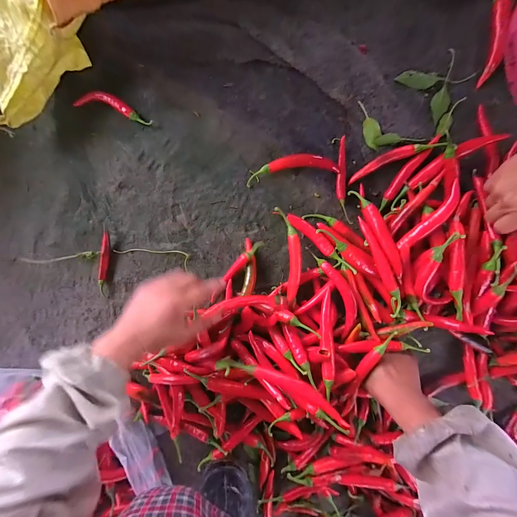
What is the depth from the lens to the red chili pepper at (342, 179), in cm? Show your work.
Edge pixels: (342, 135), (348, 221)
True size parallel to the image plane ≈ 14.2 cm
Size in pixels = sqrt((348 - 342)^2 + (221 - 135)^2) = 86 px
Focal length ≈ 240 px
Depth = focal length * true size / size in pixels = 240 * 14.2 / 86 = 39.6 cm
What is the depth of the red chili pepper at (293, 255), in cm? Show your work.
Edge pixels: (279, 208), (293, 303)
True size parallel to the image plane ≈ 16.1 cm
Size in pixels = sqrt((293 - 279)^2 + (303 - 208)^2) = 96 px
Depth = focal length * true size / size in pixels = 240 * 16.1 / 96 = 40.3 cm
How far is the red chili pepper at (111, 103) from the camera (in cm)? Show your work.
Edge pixels: (74, 102), (152, 123)
True size parallel to the image plane ≈ 14.0 cm
Size in pixels = sqrt((152 - 74)^2 + (123 - 102)^2) = 81 px
Depth = focal length * true size / size in pixels = 240 * 14.0 / 81 = 41.5 cm
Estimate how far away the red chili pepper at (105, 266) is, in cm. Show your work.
Edge pixels: (107, 230), (101, 294)
True size parallel to the image plane ≈ 11.9 cm
Size in pixels = sqrt((107 - 101)^2 + (294 - 230)^2) = 64 px
Depth = focal length * true size / size in pixels = 240 * 11.9 / 64 = 44.6 cm
